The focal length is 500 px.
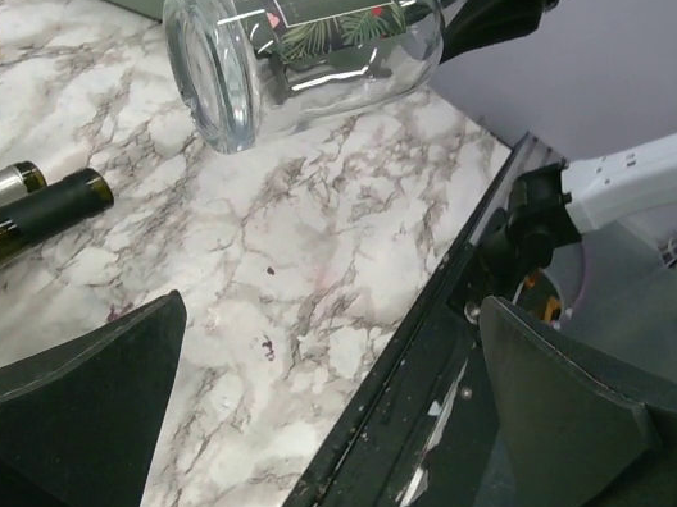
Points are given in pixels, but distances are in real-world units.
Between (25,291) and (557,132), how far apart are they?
0.756m

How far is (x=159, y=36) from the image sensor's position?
0.635 m

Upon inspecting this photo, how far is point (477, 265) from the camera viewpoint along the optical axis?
620mm

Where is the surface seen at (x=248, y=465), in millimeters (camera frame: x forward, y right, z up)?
(414, -74, -173)

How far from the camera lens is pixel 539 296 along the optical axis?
0.642 m

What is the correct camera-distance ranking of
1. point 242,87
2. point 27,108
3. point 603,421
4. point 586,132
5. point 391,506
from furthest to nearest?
point 586,132 → point 27,108 → point 391,506 → point 242,87 → point 603,421

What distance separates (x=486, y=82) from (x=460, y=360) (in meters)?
0.485

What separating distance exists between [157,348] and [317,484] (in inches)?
13.48

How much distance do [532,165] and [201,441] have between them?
0.632m

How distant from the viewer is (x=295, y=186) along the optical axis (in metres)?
0.587

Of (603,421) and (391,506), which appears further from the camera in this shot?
(391,506)

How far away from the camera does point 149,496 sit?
37.8 centimetres

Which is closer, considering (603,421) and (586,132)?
(603,421)

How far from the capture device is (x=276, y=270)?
1.702 ft

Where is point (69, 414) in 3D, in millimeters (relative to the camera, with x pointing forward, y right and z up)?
(92, -48, -29)

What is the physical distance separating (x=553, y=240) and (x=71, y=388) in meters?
0.513

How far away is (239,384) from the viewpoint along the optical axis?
44.5 centimetres

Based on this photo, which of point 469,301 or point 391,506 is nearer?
point 391,506

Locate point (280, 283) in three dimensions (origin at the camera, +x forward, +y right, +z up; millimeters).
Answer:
(513, -59, -30)

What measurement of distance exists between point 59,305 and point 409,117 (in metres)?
0.522

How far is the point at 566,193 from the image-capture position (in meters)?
0.503

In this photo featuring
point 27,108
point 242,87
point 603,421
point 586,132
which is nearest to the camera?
point 603,421

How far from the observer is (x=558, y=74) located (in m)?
0.742
